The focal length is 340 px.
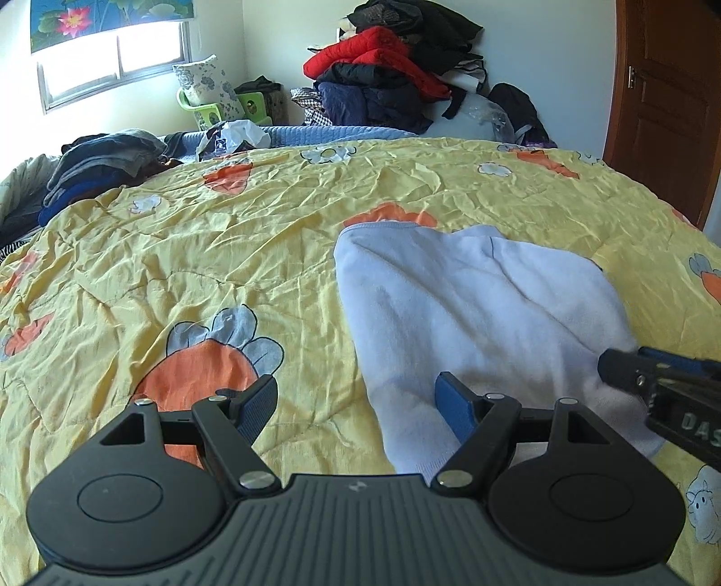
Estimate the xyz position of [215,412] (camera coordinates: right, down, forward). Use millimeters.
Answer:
(-40, 32, 86)

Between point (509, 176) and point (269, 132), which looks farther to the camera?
point (269, 132)

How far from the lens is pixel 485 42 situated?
1407mm

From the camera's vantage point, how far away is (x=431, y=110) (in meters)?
1.404

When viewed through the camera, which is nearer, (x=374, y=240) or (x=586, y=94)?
(x=374, y=240)

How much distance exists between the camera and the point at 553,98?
1.426m

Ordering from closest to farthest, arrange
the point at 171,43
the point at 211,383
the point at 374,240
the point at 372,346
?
the point at 372,346
the point at 211,383
the point at 374,240
the point at 171,43

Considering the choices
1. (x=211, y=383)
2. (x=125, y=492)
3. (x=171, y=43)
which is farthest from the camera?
(x=171, y=43)

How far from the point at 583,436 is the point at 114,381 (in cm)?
26.8

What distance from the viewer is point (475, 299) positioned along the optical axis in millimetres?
207

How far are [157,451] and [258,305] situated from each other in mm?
191

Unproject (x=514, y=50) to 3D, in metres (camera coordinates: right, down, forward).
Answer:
(0.892, -1.412, 1.363)

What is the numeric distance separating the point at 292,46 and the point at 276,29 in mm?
223

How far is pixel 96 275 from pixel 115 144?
0.405 meters

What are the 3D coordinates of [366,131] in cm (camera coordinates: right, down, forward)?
(2.0, -35.6, 65.4)

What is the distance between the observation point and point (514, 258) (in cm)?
23.9

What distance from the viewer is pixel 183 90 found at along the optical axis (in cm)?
154.9

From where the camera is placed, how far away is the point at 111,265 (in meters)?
0.301

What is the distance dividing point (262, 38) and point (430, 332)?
279.5 cm

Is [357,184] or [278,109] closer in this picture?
[357,184]

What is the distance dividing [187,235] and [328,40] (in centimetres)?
222.4

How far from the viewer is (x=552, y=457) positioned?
6.1 centimetres

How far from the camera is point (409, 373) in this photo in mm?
163
